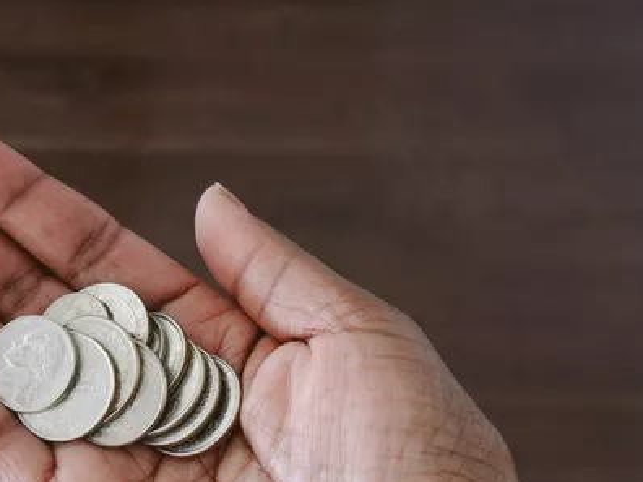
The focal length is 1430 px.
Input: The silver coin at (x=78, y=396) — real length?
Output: Roughly 25 mm
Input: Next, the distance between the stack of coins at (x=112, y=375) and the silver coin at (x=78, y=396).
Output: Roughly 10 mm
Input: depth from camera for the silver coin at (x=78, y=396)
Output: Roughly 343 mm
